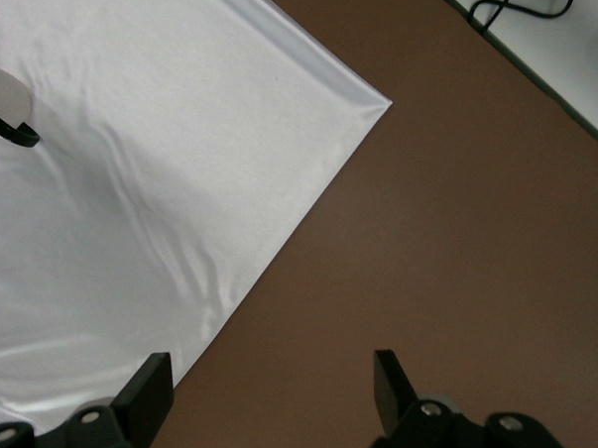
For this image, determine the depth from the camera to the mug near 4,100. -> 44.3 cm.
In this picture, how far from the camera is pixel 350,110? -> 54.7 cm.
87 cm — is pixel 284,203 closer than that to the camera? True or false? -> True.
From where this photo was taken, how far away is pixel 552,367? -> 62.1 cm.
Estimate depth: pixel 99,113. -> 50.9 cm.
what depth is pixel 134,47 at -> 50.7 cm.
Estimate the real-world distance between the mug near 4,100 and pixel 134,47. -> 16.7 cm.
